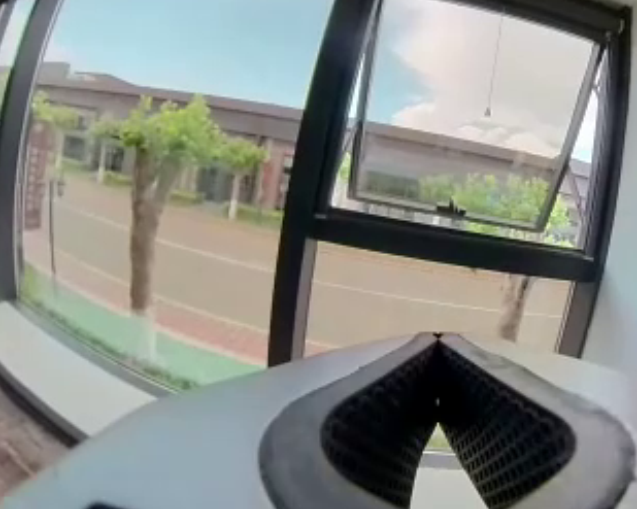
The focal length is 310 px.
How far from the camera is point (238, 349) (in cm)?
119.6

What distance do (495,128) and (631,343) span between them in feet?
2.59

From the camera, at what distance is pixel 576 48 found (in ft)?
2.14

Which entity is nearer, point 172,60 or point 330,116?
point 330,116

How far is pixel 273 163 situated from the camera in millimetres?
981

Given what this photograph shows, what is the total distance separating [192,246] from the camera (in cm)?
115.4

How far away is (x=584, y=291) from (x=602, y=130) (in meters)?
0.52

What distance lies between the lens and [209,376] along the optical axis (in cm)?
128.3

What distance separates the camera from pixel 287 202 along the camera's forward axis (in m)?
0.88

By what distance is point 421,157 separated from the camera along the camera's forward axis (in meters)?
1.03

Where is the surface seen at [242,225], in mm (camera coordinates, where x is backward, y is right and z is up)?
(-1067, -250, 89)

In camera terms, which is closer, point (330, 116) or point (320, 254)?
point (330, 116)

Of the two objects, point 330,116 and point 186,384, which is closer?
point 330,116

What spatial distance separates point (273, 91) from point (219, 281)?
657mm

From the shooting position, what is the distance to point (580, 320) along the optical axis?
75.0cm

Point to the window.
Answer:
(184, 172)

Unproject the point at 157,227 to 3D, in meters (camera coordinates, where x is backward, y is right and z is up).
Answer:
(-1.189, -0.598, 0.080)

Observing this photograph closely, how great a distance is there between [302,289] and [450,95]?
2.578ft
